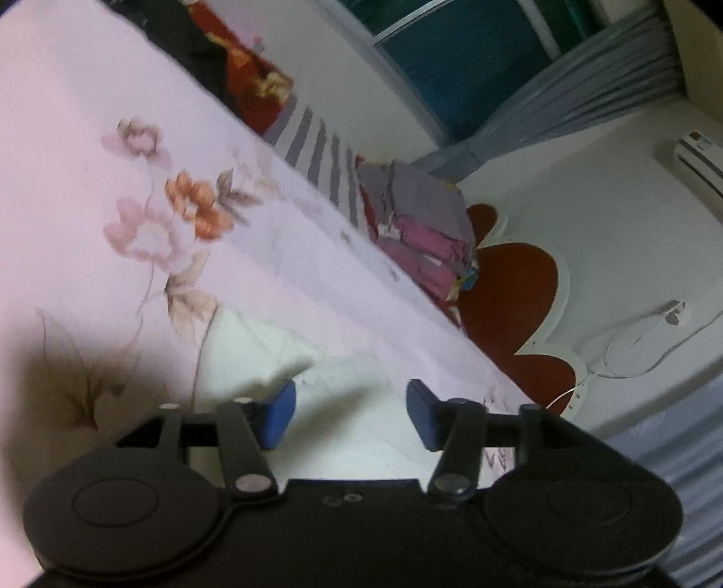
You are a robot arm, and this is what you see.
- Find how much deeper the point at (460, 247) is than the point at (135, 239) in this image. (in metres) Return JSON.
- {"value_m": 1.249}
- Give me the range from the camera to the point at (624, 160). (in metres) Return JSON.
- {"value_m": 1.320}
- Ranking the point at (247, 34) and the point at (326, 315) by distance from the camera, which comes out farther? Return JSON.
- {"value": "point at (247, 34)"}
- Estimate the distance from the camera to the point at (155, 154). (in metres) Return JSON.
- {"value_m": 0.176}
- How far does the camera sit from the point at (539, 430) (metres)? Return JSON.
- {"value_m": 0.081}
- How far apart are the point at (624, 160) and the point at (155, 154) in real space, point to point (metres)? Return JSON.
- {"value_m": 2.150}
